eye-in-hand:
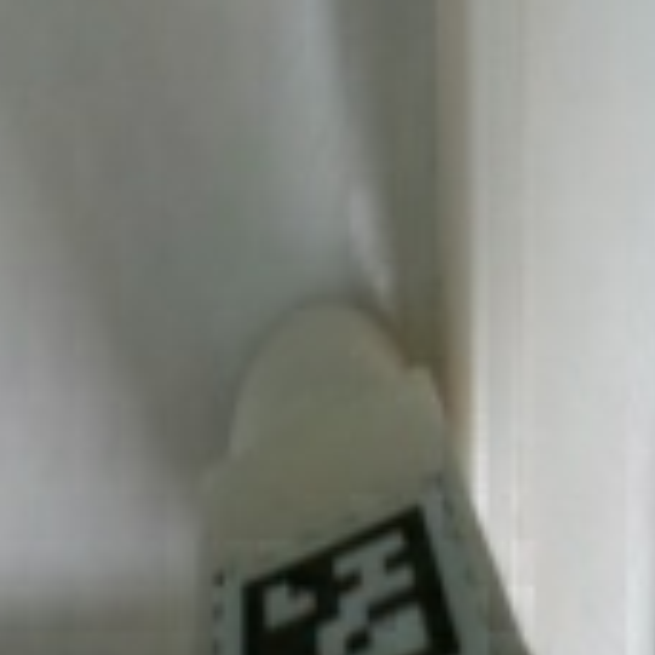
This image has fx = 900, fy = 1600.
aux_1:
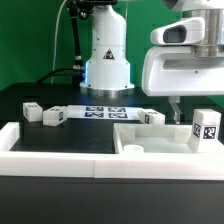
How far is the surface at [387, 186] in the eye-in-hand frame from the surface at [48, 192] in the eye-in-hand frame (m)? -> 0.053
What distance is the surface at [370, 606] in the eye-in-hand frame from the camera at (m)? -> 0.091
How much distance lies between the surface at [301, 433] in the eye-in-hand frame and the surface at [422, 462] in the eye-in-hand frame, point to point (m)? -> 0.019
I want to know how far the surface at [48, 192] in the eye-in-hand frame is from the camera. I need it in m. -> 0.141
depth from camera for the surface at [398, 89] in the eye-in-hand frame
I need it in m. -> 0.143
